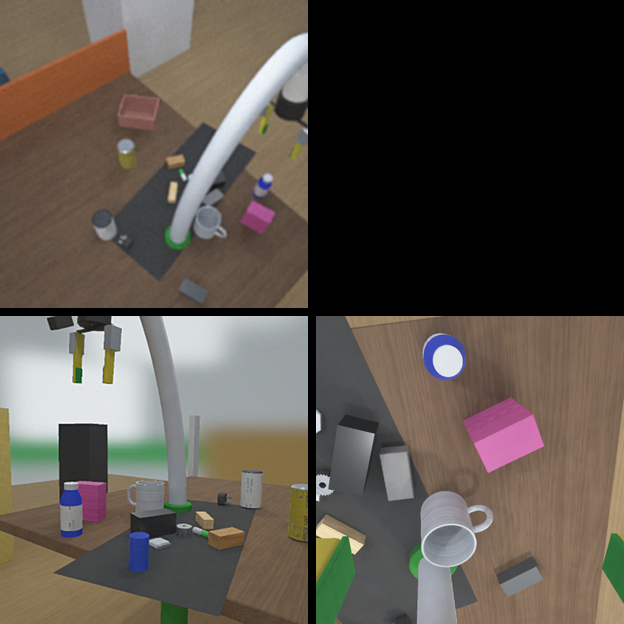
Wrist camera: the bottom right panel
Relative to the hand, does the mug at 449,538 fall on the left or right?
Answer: Left.
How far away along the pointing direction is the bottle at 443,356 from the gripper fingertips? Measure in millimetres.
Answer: About 222 millimetres.
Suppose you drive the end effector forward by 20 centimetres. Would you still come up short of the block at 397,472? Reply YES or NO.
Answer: YES.
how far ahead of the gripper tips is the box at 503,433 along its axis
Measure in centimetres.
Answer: About 25.1 centimetres.
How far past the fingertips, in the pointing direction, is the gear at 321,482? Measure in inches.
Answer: About 11.9 inches.
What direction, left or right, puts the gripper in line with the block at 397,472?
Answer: Left.
